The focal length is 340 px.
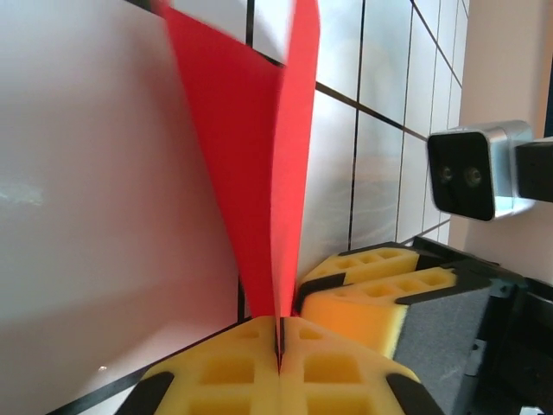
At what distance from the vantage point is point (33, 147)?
7.0 cm

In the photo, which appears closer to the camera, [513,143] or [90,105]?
[90,105]

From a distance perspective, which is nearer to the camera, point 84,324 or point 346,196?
point 84,324

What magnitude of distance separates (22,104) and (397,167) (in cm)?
25.7

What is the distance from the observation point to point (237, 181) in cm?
10.9

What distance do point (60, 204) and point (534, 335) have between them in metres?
0.167

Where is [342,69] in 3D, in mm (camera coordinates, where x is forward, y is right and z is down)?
(180, 36, -74)

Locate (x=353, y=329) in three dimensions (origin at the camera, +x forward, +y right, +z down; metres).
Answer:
(0.127, 0.029, 0.045)

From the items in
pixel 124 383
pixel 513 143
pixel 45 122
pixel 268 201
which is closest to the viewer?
pixel 45 122

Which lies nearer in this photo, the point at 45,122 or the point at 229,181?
the point at 45,122

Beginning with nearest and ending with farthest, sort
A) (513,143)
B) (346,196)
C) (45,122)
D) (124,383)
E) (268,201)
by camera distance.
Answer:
1. (45,122)
2. (124,383)
3. (268,201)
4. (513,143)
5. (346,196)

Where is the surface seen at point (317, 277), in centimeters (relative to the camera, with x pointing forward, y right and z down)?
(15.4, 1.9, 3.1)

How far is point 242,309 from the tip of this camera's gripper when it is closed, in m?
0.039

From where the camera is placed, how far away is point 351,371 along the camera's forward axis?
7.0 centimetres

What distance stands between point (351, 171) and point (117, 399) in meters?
0.159

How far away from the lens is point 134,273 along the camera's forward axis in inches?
3.59

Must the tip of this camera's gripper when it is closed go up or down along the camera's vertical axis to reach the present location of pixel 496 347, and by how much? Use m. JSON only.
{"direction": "down", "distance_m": 0.023}

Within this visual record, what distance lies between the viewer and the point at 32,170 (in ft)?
0.229

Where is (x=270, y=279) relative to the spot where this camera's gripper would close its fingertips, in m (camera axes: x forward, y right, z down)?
(0.021, -0.003, -0.011)

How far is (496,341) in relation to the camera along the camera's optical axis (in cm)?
13.9

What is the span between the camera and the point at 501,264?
0.541 ft

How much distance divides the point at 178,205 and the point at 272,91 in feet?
0.154

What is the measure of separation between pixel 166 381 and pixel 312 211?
0.117m

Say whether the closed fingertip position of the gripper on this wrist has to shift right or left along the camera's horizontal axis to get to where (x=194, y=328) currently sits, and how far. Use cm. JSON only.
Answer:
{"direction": "left", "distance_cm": 2.7}

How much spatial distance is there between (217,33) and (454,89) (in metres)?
0.468

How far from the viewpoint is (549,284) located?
0.468 ft

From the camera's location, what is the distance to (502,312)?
0.138 metres
